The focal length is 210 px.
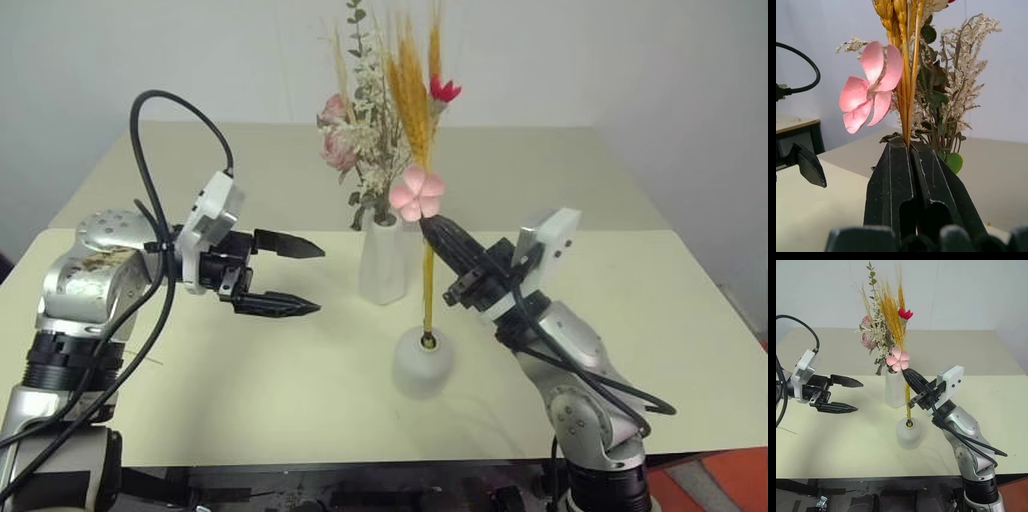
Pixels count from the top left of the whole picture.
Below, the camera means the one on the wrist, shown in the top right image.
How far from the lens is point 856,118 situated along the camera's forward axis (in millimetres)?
96

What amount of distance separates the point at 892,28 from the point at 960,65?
0.109 meters

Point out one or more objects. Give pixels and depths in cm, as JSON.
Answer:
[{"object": "pink blossom", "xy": [868, 86], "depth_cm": 9.2}]

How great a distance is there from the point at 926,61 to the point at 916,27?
111 mm

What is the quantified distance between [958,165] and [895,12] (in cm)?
17.8

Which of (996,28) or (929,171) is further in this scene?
(996,28)

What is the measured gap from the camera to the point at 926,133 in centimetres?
22.2

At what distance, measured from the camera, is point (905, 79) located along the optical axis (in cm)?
10.0

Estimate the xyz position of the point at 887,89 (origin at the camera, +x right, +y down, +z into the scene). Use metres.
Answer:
(-0.006, -0.015, 0.088)

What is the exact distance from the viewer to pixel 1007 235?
0.319 m

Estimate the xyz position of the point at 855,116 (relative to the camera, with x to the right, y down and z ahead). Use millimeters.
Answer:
(-22, -5, 96)

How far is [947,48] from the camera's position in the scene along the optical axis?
236 millimetres

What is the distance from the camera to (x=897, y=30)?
0.100 metres

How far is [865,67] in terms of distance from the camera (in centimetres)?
8.9

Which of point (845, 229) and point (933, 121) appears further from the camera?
point (933, 121)

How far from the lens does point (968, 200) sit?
65 millimetres

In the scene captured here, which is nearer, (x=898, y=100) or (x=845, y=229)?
(x=845, y=229)

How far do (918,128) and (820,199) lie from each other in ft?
1.166
